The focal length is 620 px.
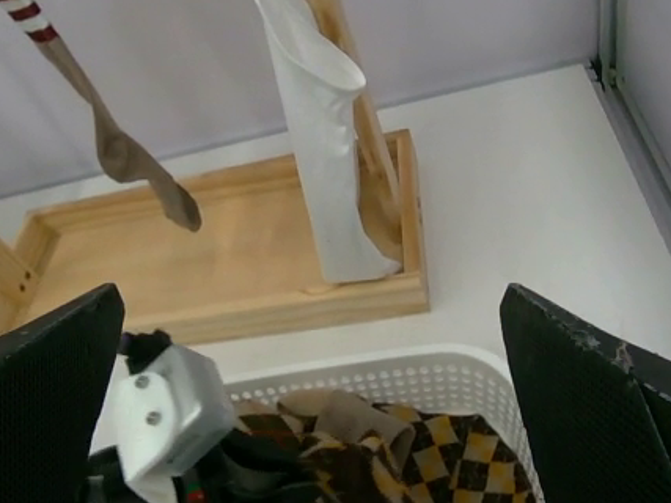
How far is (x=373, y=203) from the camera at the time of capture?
63.3cm

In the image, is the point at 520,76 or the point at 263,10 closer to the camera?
the point at 263,10

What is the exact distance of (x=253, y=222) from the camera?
0.801 meters

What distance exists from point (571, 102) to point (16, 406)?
794mm

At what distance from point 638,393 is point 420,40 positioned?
2.617ft

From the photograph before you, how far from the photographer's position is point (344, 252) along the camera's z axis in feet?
1.795

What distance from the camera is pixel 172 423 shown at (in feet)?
0.842

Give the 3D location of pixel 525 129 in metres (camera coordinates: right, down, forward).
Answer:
(0.239, -0.154, 0.771)

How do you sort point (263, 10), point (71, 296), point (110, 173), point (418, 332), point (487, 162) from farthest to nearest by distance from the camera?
point (71, 296), point (487, 162), point (418, 332), point (110, 173), point (263, 10)

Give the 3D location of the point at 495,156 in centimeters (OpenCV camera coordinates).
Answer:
(19.8, -11.8, 75.8)

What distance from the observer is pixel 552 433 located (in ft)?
0.397

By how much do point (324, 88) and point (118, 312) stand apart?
0.300m

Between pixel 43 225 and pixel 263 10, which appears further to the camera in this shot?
pixel 43 225

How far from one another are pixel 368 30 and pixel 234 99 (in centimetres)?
22.9

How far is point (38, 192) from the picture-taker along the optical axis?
1.011 m

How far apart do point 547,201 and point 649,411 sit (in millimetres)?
641

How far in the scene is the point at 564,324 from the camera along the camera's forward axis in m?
0.120

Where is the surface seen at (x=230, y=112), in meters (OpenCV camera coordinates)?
(-0.161, -0.213, 0.926)

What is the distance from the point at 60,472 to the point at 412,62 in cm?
80.9

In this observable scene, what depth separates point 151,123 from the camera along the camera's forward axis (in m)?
0.944

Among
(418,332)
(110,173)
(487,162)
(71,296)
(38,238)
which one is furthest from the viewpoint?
(38,238)

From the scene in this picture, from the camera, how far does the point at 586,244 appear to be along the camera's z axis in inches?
25.21

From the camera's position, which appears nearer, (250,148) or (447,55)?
(447,55)
